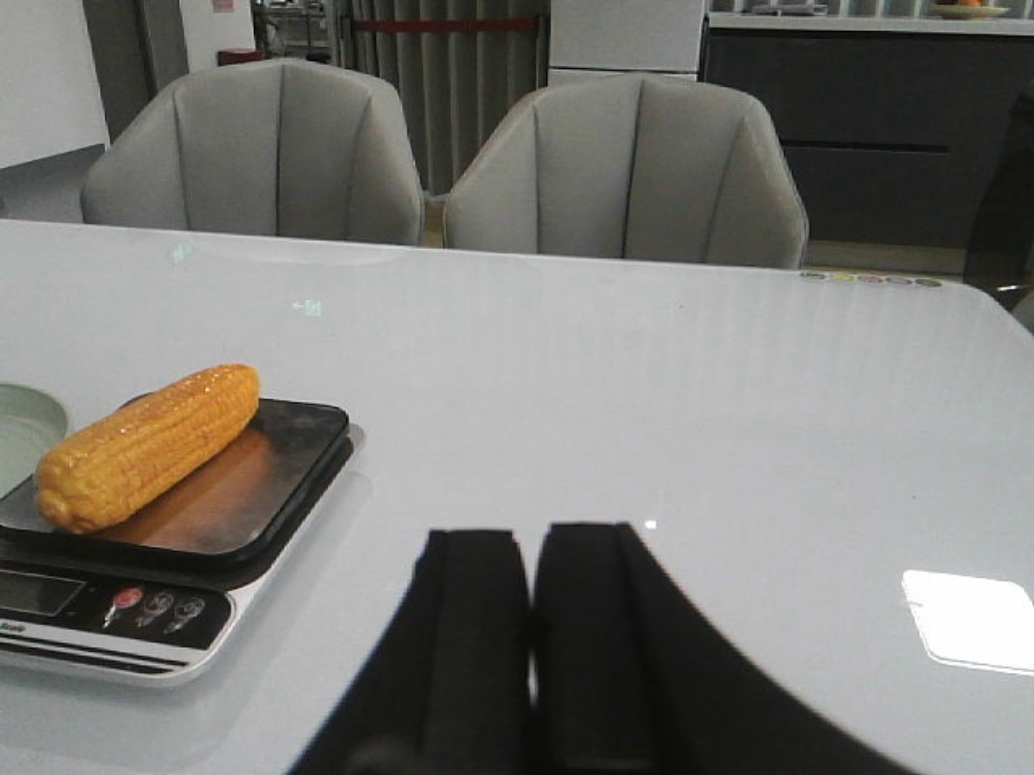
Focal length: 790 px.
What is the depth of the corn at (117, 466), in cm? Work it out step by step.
Real size ≈ 12.2 cm
Endpoints: (38, 510), (257, 390)
Size in pixels = √((257 − 38)² + (510 − 390)²) = 250 px
Distance from the camera = focal length × real size / size in pixels = 790 × 12.2 / 250 = 38.6 cm
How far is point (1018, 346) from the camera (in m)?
0.671
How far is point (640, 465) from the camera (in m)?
0.493
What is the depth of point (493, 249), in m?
1.124
